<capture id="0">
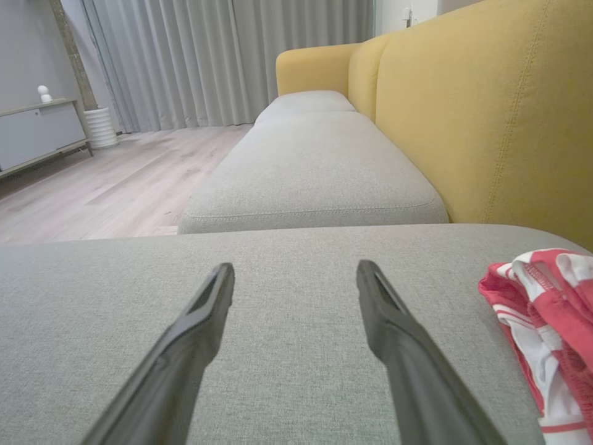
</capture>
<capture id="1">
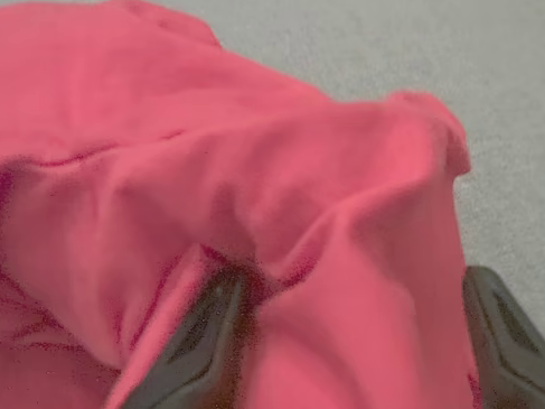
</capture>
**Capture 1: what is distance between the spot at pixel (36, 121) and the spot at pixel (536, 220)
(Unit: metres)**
0.19m

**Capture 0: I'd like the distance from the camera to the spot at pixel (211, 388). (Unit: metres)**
0.21m

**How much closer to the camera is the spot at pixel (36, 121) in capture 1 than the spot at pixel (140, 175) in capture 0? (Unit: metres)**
2.00m

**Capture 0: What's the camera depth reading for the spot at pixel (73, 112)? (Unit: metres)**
2.60m

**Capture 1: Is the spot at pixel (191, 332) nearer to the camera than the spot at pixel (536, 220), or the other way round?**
the spot at pixel (191, 332)

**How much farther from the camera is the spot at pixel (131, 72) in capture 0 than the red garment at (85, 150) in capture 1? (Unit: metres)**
3.42m

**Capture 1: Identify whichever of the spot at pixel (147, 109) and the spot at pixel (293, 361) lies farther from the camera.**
the spot at pixel (147, 109)

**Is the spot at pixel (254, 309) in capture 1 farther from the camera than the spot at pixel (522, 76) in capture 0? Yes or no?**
no

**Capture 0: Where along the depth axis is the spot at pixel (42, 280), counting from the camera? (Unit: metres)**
0.36m

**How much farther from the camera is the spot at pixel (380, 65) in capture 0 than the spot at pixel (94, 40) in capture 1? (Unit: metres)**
1.31m

